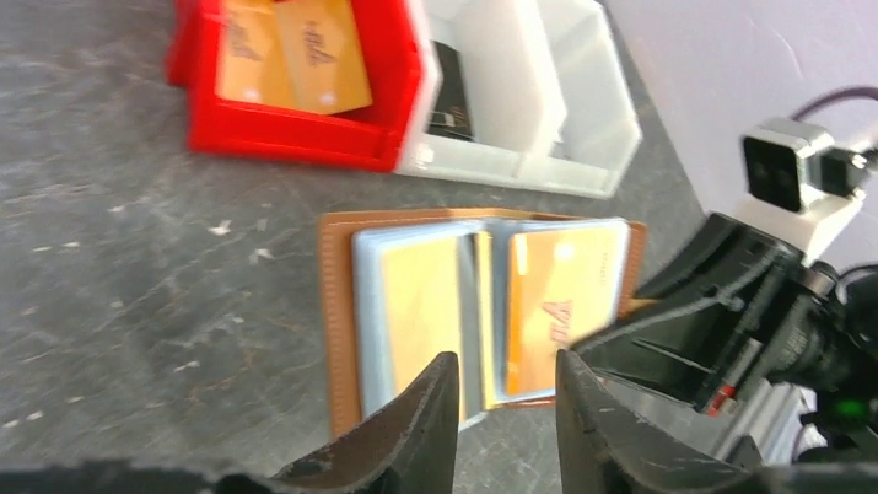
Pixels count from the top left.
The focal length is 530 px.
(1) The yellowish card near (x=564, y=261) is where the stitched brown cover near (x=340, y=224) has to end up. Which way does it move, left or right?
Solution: right
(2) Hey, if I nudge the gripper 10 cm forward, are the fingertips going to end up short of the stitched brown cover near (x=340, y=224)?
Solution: no
